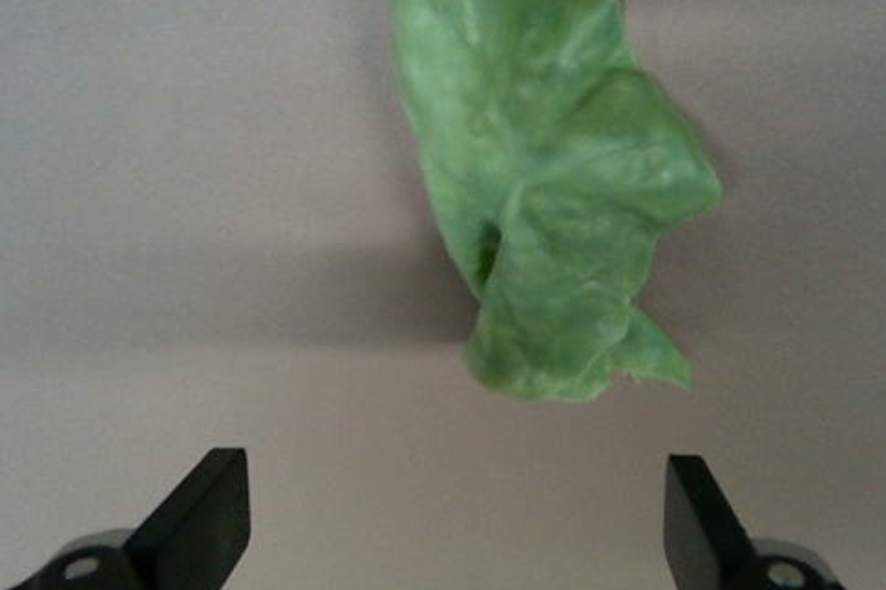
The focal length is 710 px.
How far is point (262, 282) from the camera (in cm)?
21.8
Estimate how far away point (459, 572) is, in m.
0.271
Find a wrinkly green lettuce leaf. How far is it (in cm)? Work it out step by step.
Position in the image: (559, 159)
Endpoints: (429, 197), (692, 133)
Span in pixels = sqrt((692 - 429)^2 + (197 - 133)^2) = 271 px
Real span: about 7.0 cm
Distance from the camera = focal length * real span / span in pixels = 710 * 7.0 / 271 = 18.3 cm
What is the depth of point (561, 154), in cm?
17.6
